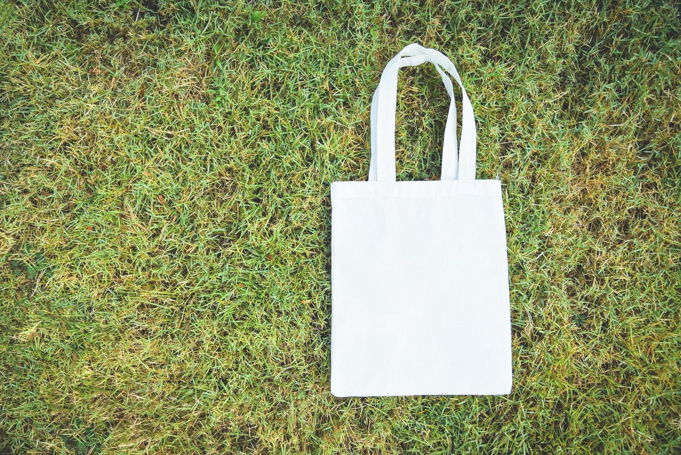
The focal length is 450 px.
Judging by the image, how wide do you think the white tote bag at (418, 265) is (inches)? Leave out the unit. 11.6
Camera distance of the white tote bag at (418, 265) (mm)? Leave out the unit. 773
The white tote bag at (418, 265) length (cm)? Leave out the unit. 60.0
